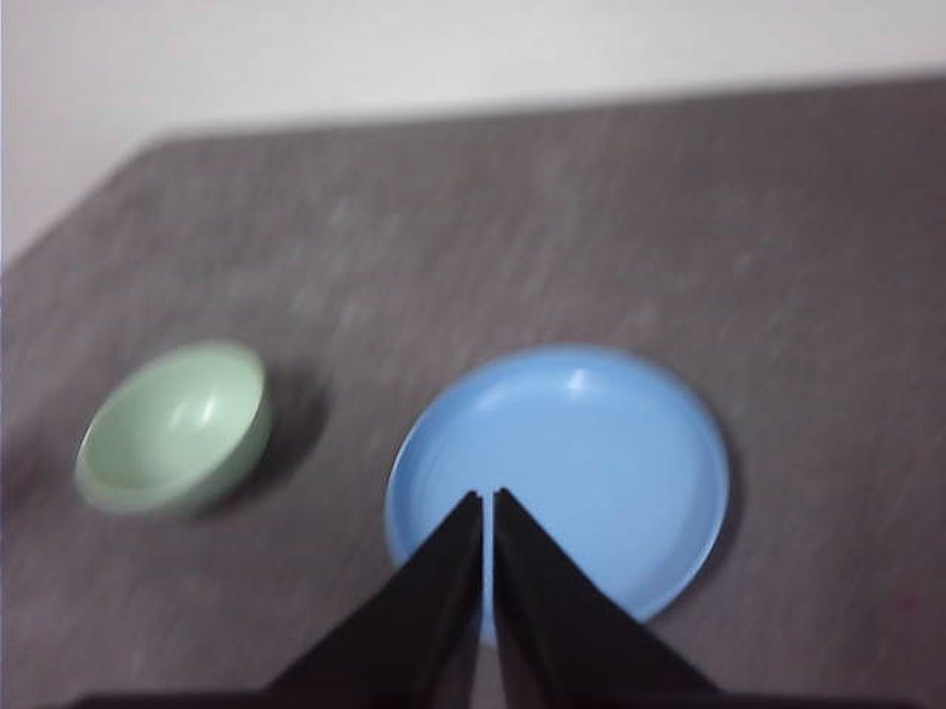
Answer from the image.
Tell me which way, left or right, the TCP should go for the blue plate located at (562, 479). right
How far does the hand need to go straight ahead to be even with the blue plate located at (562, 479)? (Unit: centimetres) 25.5
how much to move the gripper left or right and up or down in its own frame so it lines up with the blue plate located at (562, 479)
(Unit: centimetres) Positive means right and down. (4.8, 15.3)
